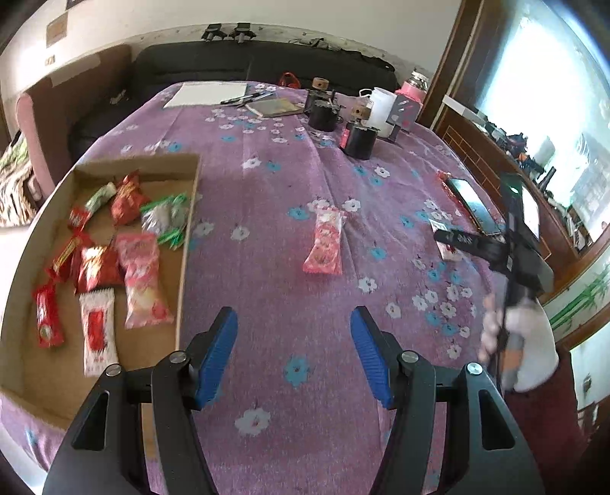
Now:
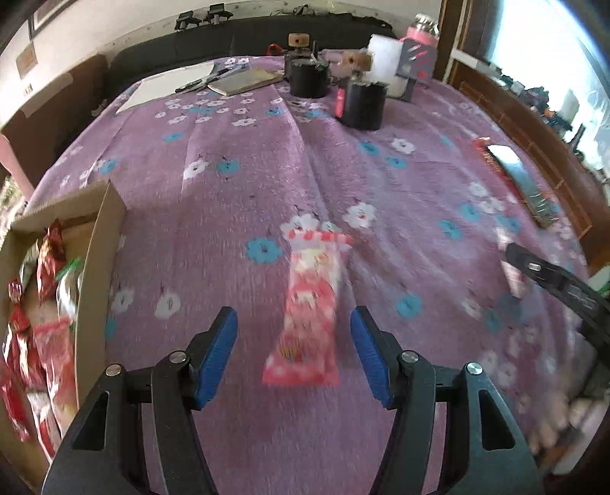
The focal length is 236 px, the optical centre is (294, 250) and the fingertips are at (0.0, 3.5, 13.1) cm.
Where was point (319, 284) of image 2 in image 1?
[332, 227]
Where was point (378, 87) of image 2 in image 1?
[372, 131]
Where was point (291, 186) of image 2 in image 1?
[313, 183]
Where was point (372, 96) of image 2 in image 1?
[367, 137]
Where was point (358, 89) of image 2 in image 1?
[358, 131]
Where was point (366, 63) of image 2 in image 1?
[366, 115]
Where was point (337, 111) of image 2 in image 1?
[342, 144]
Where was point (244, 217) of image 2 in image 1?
[285, 196]
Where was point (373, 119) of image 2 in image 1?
[365, 152]
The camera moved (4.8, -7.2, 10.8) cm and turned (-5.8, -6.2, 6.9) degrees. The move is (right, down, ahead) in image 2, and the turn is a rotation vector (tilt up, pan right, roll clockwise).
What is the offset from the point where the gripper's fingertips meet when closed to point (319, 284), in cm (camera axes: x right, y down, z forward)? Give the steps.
Match in image 1: (332, 227)
Lens distortion: small
Without the rotation = (332, 227) rotated by (5.8, 6.2, -6.9) degrees = (355, 196)
Parallax in y = 196 − 284 = -88 px
Pixels from centre = 196 − 250 = -54 px
Depth = (focal length × move down − pixels from centre × move ahead) ÷ parallax = (236 × (-7.2) − (-54) × 10.8) ÷ (-88) = (-1699.2 − (-583.2)) ÷ (-88) = -1116 ÷ (-88) = 12.7 cm
Right of the camera = (x − centre x) × depth ÷ focal length = (319 − 294) × 12.7 ÷ 236 = 1.3 cm
Down from the camera = (y − centre y) × depth ÷ focal length = (284 − 250) × 12.7 ÷ 236 = 1.8 cm
From the fingertips = (right, down, depth) − fingertips = (1.3, 1.8, 12.7) − (0.0, 3.5, 13.1) = (1.3, -1.7, -0.4) cm
Between the fingers? maybe
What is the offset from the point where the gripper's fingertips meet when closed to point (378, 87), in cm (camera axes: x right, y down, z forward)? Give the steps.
Match in image 1: (372, 131)
Lens distortion: too large to triangulate
Estimated depth ≈ 20.0 cm
Right of the camera ≈ 9.2 cm
Down from the camera ≈ -17.9 cm
From the fingertips = (right, down, depth) − fingertips = (9.2, -17.9, 20.0) − (0.0, 3.5, 13.1) = (9.2, -21.4, 6.9) cm
Between the fingers? no
